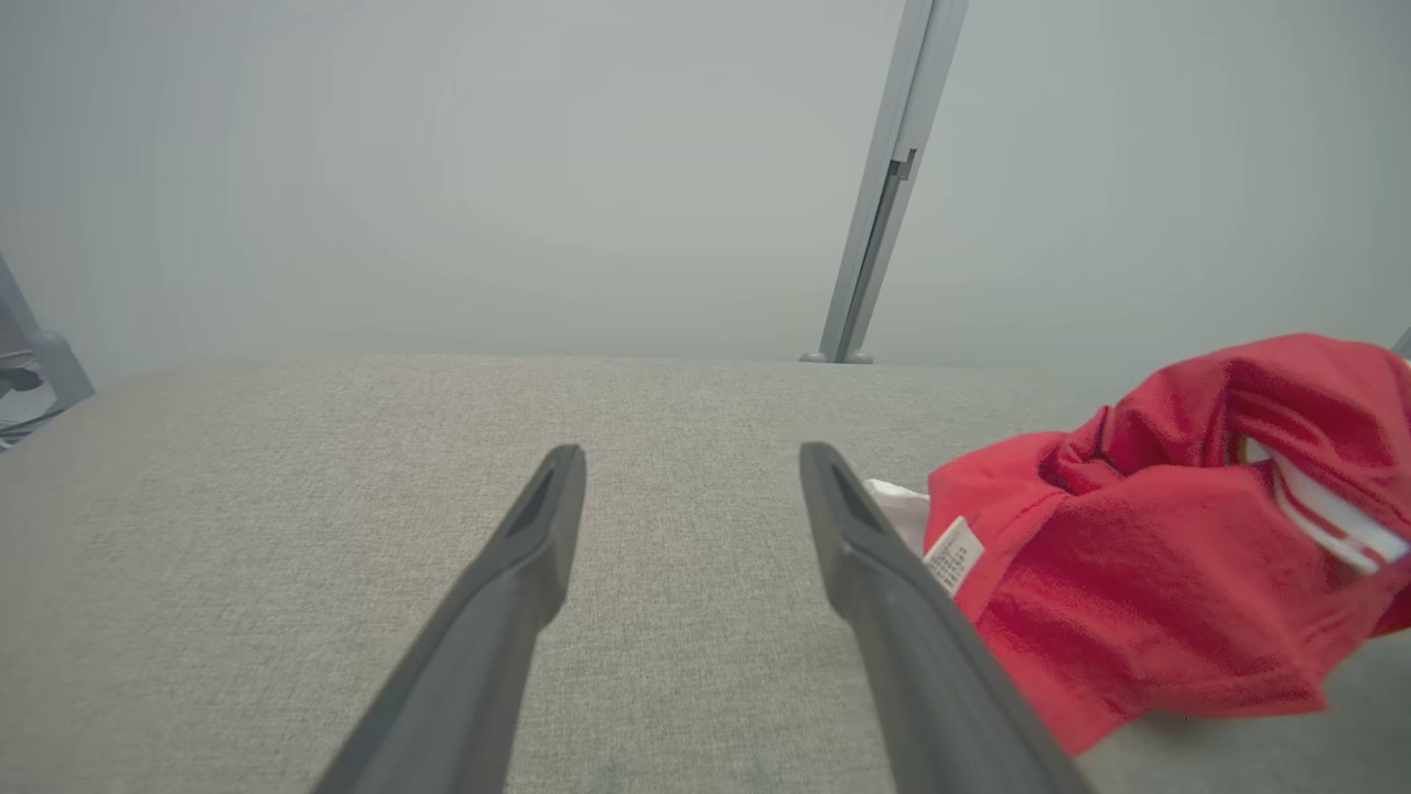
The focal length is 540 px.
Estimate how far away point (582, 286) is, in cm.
67.0
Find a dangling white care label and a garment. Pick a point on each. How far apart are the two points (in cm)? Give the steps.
Dangling white care label: pixel (952, 558), depth: about 19.9 cm
Garment: pixel (1187, 571), depth: about 17.7 cm
Difference in the image plane: about 7.3 cm
Depth difference = 19.9 - 17.7 = 2.2 cm
Total distance = sqrt(difference in the image plane^2 + depth difference^2) = sqrt(7.3^2 + 2.2^2) = 7.6 cm
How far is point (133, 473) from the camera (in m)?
0.264
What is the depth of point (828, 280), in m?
0.706
